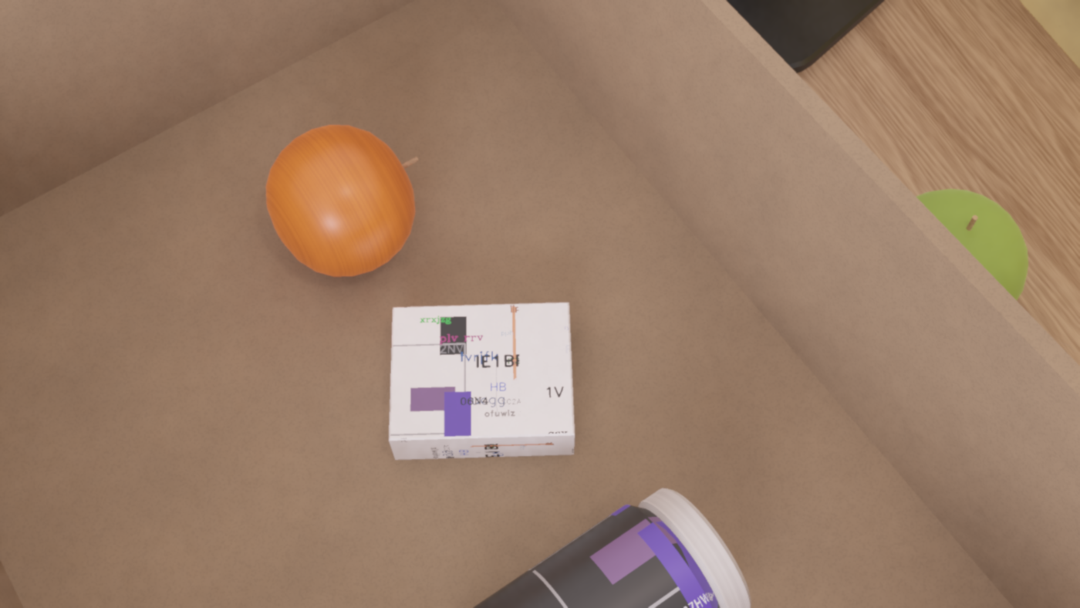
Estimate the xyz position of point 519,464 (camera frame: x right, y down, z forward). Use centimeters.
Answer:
(-1.0, 7.9, 61.4)

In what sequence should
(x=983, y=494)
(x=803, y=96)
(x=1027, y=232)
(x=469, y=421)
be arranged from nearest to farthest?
(x=803, y=96), (x=983, y=494), (x=469, y=421), (x=1027, y=232)

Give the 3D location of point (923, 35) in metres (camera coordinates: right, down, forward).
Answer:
(0.228, -0.159, 0.739)

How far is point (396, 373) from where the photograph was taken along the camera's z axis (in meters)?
0.606

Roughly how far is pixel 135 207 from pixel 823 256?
0.373 metres

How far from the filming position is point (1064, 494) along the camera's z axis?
49.1 cm

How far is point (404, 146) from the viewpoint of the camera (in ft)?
2.298

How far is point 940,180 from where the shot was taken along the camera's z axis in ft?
2.273

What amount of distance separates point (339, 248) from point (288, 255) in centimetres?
7.0

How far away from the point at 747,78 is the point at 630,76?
112mm

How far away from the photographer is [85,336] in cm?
64.8

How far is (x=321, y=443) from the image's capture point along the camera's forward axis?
62.0 centimetres

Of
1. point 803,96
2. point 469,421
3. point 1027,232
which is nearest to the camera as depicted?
point 803,96

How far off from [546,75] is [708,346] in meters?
0.193

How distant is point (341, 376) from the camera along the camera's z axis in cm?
63.6

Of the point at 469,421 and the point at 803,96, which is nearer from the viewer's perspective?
the point at 803,96

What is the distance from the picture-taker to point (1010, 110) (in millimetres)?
714

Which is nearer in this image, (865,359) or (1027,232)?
(865,359)

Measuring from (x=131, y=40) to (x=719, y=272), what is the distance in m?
0.329

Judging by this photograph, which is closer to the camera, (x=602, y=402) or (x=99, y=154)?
(x=602, y=402)

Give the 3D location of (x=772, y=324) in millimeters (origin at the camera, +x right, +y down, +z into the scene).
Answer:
(121, 11, 646)

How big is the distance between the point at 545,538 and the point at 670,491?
8.0cm

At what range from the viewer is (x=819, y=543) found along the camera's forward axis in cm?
59.4
